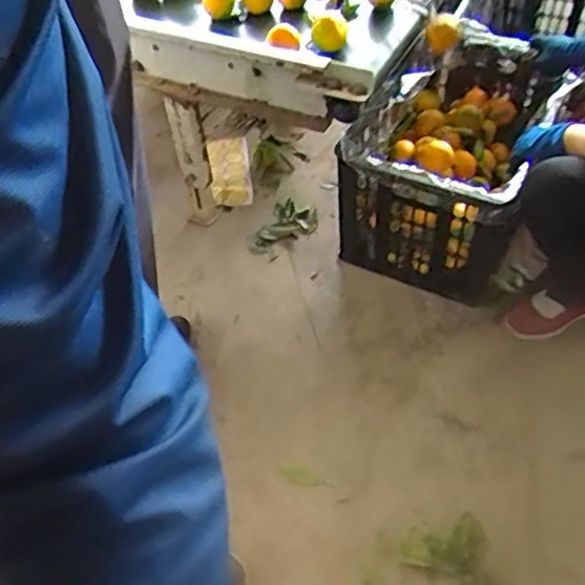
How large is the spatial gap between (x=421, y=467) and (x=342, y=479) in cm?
14.7

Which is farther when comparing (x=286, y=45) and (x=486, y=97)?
(x=486, y=97)

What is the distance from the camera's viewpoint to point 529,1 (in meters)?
2.133

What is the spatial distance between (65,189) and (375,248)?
133.9cm

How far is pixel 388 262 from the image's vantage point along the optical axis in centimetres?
152.0

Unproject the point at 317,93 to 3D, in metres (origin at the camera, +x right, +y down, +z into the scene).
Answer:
(0.047, -0.368, 1.264)

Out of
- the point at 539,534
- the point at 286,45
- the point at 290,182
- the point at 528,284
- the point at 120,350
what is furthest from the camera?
the point at 290,182

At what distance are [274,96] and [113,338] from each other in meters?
1.173

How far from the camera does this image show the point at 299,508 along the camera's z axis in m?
1.212

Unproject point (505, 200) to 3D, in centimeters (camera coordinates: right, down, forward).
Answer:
(38.2, -16.5, 121.9)

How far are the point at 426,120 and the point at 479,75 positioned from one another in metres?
0.194

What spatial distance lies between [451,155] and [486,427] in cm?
57.5

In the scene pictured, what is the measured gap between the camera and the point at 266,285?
1.583 m

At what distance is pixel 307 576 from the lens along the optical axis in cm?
113.0

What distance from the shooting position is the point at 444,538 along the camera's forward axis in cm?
116.4

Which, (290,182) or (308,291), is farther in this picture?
(290,182)

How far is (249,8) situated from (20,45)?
1413 mm

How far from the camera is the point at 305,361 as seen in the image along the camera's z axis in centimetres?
142.2

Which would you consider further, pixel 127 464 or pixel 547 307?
pixel 547 307

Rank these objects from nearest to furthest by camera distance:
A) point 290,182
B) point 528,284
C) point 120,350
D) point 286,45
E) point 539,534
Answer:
point 120,350, point 539,534, point 286,45, point 528,284, point 290,182

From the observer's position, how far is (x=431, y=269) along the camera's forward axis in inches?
57.84

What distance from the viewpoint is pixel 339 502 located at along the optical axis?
121.8 cm

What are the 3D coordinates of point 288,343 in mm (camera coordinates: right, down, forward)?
(-9, 112, 1462)
